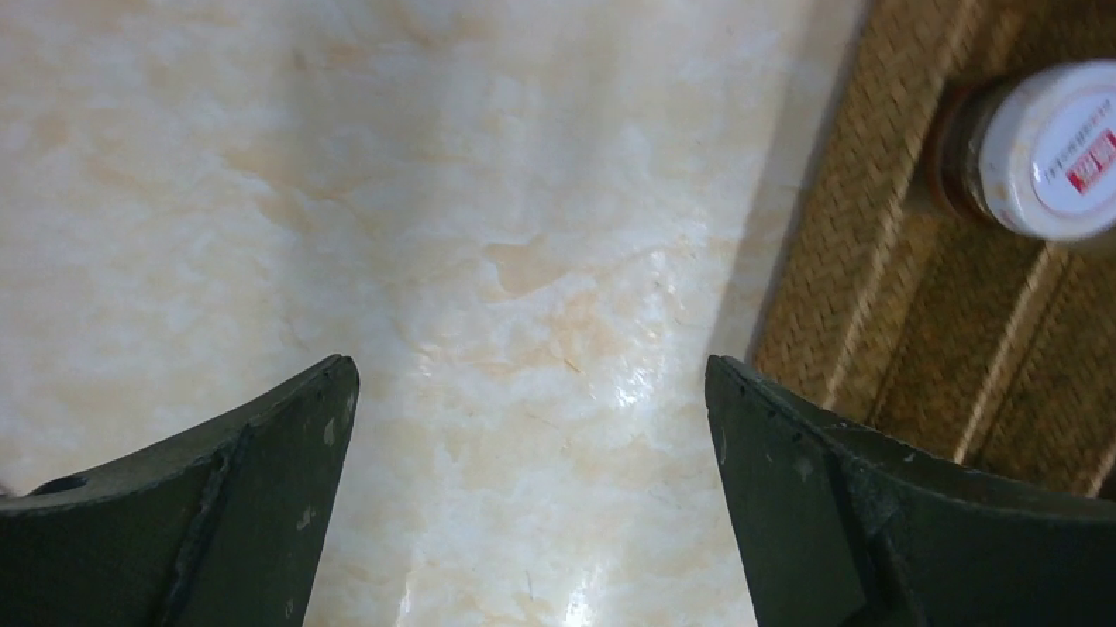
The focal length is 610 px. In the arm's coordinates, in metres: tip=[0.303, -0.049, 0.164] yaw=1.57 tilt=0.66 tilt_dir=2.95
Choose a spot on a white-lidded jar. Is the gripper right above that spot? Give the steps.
White-lidded jar: pixel (1018, 158)
Where the gripper would land: (481, 259)
Offset right in the picture ≈ 0.179 m
Offset up in the picture ≈ 0.051 m
Picture right, in the arm's axes = (cos(yaw), sin(yaw)) = (cos(1.57), sin(1.57)) = (0.001, 1.000)
Picture up, in the arm's axes = (-sin(yaw), cos(yaw)) = (-1.000, 0.001)
Move = offset right × picture right + offset up × picture up = 0.179 × (0.001, 1.000) + 0.051 × (-1.000, 0.001) = (-0.051, 0.179) m
Target = tip + move = (0.303, -0.049) + (-0.051, 0.179) = (0.252, 0.130) m
Length of the move = √((-0.051)² + 0.179²) = 0.186 m
Lined up (within 0.02 m)? 0.186 ≥ 0.02, so no
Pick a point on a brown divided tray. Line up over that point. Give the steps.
Brown divided tray: pixel (939, 324)
Where the gripper would land: (481, 259)
Offset right in the picture ≈ 0.232 m
Offset up in the picture ≈ -0.034 m
Picture right, in the arm's axes = (cos(yaw), sin(yaw)) = (cos(1.57), sin(1.57)) = (0.001, 1.000)
Picture up, in the arm's axes = (-sin(yaw), cos(yaw)) = (-1.000, 0.001)
Move = offset right × picture right + offset up × picture up = 0.232 × (0.001, 1.000) + (-0.034) × (-1.000, 0.001) = (0.034, 0.232) m
Target = tip + move = (0.303, -0.049) + (0.034, 0.232) = (0.337, 0.183) m
Length of the move = √(0.034² + 0.232²) = 0.234 m
Lined up before the move (within 0.02 m)? 0.234 ≥ 0.02, so no
